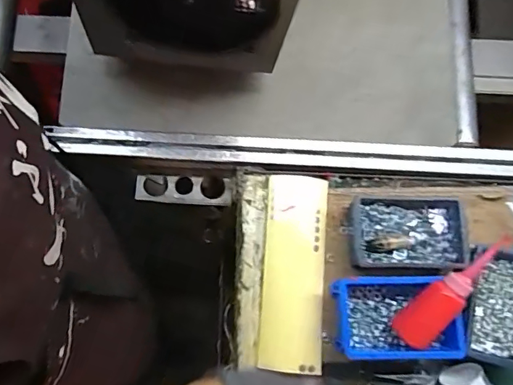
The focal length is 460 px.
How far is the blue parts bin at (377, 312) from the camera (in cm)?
58.4
